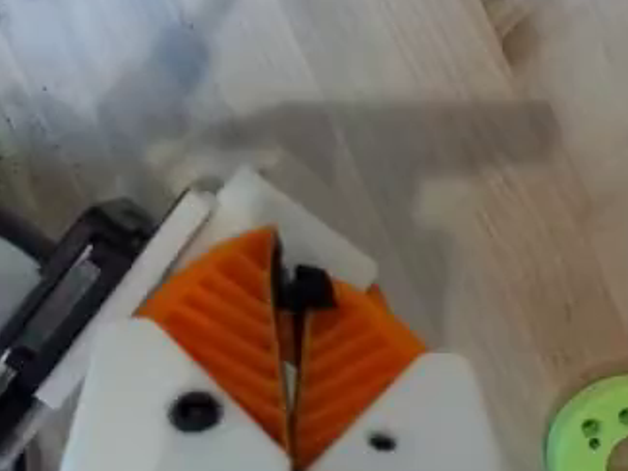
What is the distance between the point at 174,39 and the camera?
0.36 m

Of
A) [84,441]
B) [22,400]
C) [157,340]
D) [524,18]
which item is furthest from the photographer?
[524,18]

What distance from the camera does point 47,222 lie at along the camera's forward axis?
14.92 inches

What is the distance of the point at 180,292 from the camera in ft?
0.56

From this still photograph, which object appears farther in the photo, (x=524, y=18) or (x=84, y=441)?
(x=524, y=18)

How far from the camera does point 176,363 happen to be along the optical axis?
0.15 m

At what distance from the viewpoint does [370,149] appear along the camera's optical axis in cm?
37.2

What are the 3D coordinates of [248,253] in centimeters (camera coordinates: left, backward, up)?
(1.7, -17.9, -0.5)

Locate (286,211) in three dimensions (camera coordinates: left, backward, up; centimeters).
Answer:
(0.8, -21.5, 0.7)

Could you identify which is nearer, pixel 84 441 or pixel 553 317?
pixel 84 441

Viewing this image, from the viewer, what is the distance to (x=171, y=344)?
0.15 m

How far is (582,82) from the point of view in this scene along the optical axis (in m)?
0.37

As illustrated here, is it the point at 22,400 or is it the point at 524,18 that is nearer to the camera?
the point at 22,400

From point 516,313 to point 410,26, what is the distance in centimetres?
16.2

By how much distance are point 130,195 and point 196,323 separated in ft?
0.75

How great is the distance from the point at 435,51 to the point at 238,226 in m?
0.20

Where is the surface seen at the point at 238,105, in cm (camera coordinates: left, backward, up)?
(4.0, -36.9, 6.8)

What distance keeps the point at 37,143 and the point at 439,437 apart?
0.30 metres

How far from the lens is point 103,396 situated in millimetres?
139

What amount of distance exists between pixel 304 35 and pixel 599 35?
0.487ft

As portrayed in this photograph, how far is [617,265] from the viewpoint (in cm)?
38.1

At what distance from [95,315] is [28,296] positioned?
0.73 inches

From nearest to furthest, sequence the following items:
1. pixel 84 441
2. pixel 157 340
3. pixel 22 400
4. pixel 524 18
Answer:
pixel 84 441
pixel 157 340
pixel 22 400
pixel 524 18
